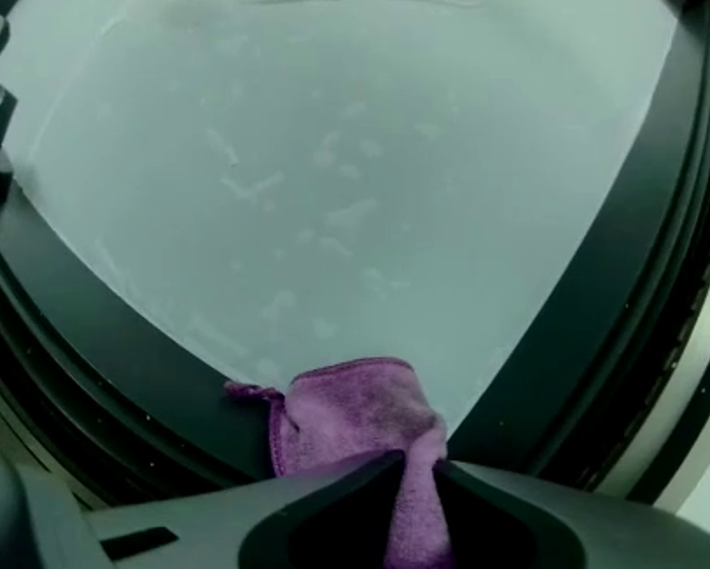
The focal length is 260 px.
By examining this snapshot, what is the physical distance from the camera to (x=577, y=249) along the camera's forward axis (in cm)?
12.6

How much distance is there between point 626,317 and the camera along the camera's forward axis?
0.233ft

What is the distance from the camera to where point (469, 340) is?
134mm

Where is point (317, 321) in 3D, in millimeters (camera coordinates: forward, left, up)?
(136, 19, -18)

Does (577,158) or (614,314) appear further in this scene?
(577,158)

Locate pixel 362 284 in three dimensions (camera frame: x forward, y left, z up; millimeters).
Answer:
(135, -4, 0)

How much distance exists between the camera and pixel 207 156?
135mm

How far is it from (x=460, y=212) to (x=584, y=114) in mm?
127

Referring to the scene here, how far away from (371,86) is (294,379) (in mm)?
158

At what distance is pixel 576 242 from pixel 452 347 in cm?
10.6

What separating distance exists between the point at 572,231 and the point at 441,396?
13.2cm

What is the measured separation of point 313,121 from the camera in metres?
0.133

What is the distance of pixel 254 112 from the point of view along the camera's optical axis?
0.439 ft

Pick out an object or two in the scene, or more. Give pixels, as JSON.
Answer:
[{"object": "purple cloth", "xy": [350, 417]}]

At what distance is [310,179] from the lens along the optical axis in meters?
0.134

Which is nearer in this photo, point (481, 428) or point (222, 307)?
point (481, 428)

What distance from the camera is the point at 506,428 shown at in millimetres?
100
